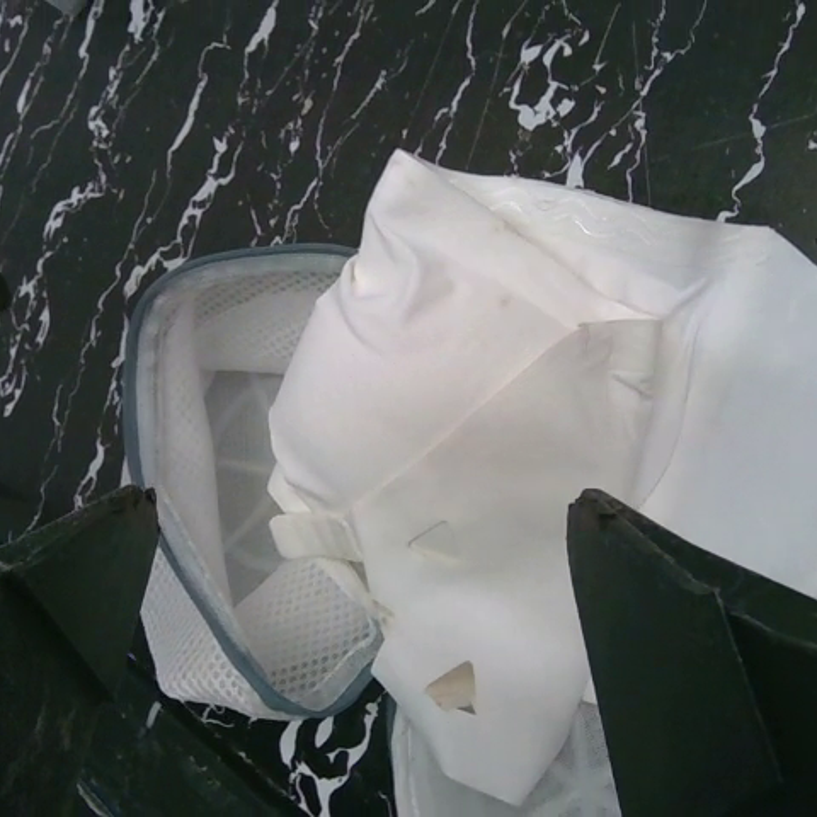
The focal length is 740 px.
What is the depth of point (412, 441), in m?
0.24
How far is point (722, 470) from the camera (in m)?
0.23
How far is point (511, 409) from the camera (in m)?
0.23
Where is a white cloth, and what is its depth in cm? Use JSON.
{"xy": [567, 341], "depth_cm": 23.3}
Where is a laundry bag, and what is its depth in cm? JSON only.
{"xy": [261, 637], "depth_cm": 26.8}
